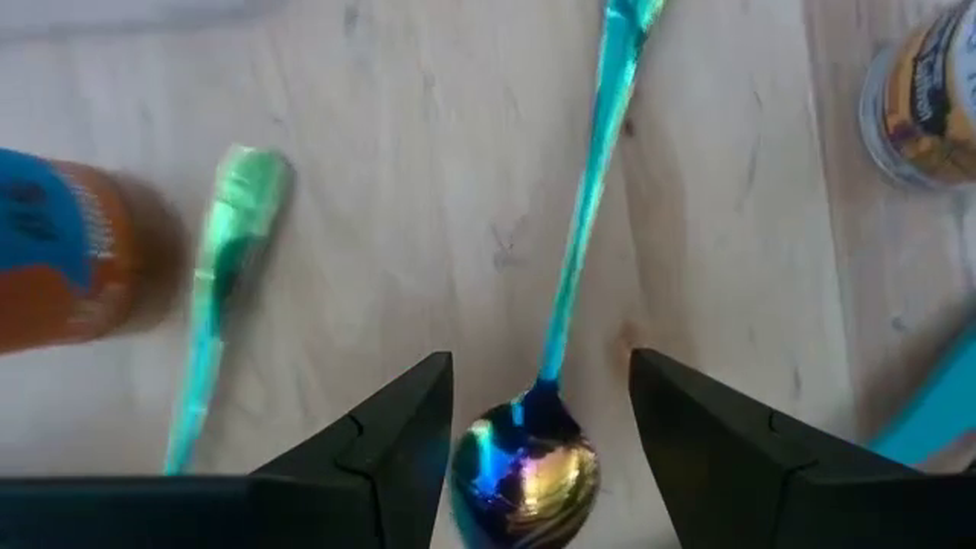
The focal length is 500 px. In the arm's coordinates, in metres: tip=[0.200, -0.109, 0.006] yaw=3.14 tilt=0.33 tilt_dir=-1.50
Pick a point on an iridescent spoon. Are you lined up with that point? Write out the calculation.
Iridescent spoon: at (523, 465)
Spot straight below the gripper: (533, 353)
Error right in the image ≈ -0.003 m
Error up in the image ≈ -0.023 m
Image right, in the arm's axes = (cos(yaw), sin(yaw)) = (cos(3.14), sin(3.14)) = (-1.000, 0.002)
Image up, in the arm's axes = (-sin(yaw), cos(yaw)) = (-0.002, -1.000)
Move = error right × image right + error up × image up = -0.003 × (-1.000, 0.002) + (-0.023) × (-0.002, -1.000) = (0.003, 0.023) m
Goal = tip + move = (0.200, -0.109) + (0.003, 0.023) = (0.203, -0.086) m
Distance to move = √(0.003² + 0.023²) = 0.023 m
Lined up (within 0.02 m)? 0.023 ≥ 0.02, so no
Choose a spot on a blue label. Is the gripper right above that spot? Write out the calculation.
Blue label: at (41, 215)
Spot straight below the gripper: (533, 353)
Error right in the image ≈ -0.104 m
Error up in the image ≈ 0.034 m
Image right, in the arm's axes = (cos(yaw), sin(yaw)) = (cos(3.14), sin(3.14)) = (-1.000, 0.002)
Image up, in the arm's axes = (-sin(yaw), cos(yaw)) = (-0.002, -1.000)
Move = error right × image right + error up × image up = -0.104 × (-1.000, 0.002) + 0.034 × (-0.002, -1.000) = (0.104, -0.034) m
Goal = tip + move = (0.200, -0.109) + (0.104, -0.034) = (0.304, -0.143) m
Distance to move = √(0.104² + (-0.034)²) = 0.109 m
Lined up (within 0.02 m)? 0.109 ≥ 0.02, so no
